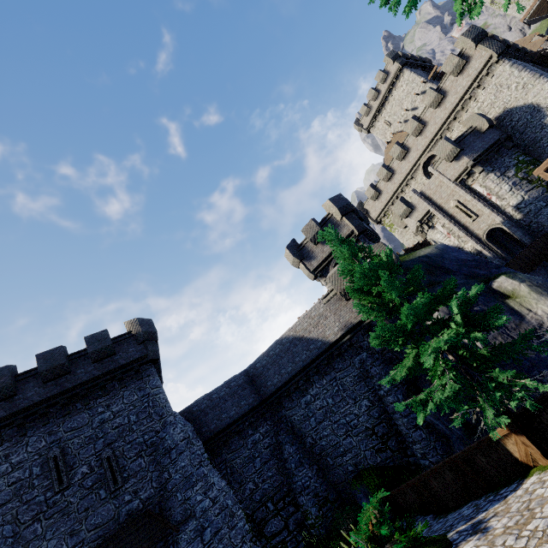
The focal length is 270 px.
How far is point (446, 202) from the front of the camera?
27.8 m

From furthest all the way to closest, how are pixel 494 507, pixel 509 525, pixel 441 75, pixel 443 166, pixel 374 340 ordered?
pixel 441 75, pixel 443 166, pixel 374 340, pixel 494 507, pixel 509 525

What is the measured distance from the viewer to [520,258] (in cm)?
1844

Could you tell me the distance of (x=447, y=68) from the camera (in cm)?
2697

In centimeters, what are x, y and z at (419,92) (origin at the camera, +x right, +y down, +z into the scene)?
(2175, -2710, 4081)

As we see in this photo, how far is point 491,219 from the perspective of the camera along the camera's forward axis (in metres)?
25.2

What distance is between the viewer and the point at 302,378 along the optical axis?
18.3 meters

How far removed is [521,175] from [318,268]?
19.2 metres

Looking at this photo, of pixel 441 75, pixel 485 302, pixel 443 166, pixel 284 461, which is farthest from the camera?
pixel 441 75

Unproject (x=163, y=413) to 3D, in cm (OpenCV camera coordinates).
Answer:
(-692, 874, 1711)

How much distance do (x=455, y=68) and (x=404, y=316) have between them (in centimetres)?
3028

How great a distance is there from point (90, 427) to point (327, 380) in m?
14.3

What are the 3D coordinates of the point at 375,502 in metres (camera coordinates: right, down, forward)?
(2.65, 5.97, 7.16)

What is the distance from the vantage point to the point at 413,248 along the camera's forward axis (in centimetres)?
2261

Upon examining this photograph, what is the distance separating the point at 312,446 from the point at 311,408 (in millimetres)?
2471

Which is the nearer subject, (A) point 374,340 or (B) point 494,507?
(B) point 494,507

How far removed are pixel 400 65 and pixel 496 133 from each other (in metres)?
25.3

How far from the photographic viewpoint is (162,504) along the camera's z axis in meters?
14.6

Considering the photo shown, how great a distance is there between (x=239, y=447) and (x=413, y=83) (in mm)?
51819

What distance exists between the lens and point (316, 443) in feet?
58.8

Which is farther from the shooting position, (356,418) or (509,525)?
(356,418)

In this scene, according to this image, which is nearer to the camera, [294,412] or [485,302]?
[485,302]

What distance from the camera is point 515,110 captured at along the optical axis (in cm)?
2469
